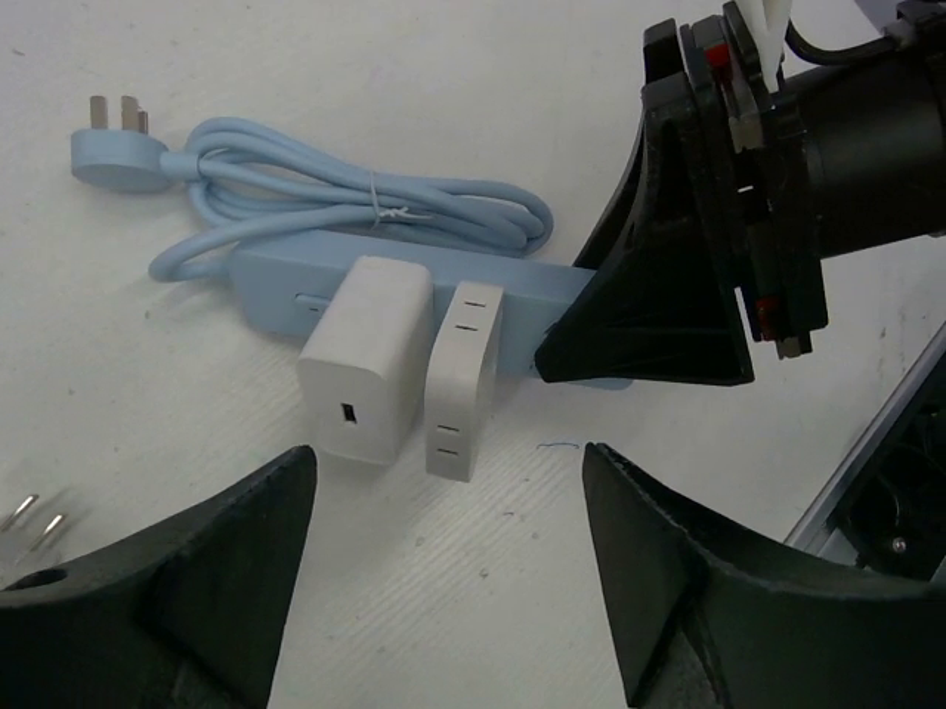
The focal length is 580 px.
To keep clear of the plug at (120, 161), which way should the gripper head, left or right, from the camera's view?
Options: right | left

right

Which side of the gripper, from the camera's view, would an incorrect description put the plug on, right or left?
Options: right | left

right

